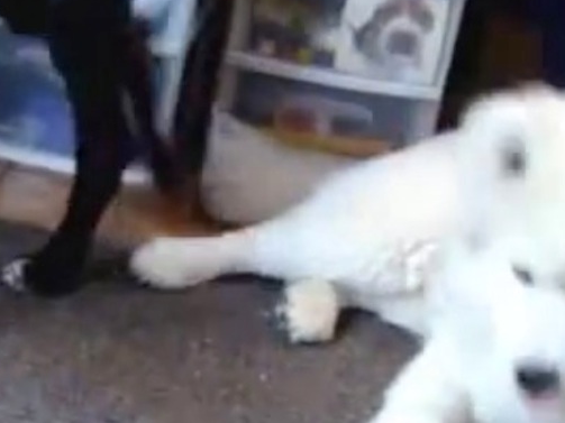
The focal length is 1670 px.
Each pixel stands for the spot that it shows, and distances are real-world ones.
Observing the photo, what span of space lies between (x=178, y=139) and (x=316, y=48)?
274 mm

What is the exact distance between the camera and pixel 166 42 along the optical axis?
247 cm

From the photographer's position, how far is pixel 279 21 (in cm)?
257

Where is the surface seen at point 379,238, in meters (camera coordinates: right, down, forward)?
(0.12, 0.03, 2.03)

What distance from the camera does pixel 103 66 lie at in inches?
77.8

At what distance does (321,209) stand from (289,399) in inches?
12.8

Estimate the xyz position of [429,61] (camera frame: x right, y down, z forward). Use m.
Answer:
(0.22, -0.23, 2.53)

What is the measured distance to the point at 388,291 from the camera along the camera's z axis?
2068 millimetres

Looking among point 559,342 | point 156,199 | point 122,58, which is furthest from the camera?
point 156,199

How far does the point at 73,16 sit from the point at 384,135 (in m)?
0.84

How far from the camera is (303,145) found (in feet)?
8.17

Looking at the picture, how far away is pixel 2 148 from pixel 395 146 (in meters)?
0.60

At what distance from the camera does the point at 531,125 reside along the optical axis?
5.41ft

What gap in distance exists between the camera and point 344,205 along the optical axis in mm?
2084

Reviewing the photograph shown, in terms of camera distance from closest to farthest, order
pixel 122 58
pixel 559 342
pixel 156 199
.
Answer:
pixel 559 342 < pixel 122 58 < pixel 156 199

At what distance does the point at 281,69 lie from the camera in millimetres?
2532

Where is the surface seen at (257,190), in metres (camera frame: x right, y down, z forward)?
(-0.03, -0.03, 2.32)

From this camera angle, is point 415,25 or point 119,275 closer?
point 119,275

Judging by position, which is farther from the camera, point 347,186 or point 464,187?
point 347,186

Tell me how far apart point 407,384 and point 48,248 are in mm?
522

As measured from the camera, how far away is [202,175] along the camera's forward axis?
93.6 inches

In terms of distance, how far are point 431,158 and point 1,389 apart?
61cm

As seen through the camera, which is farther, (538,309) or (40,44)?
(40,44)
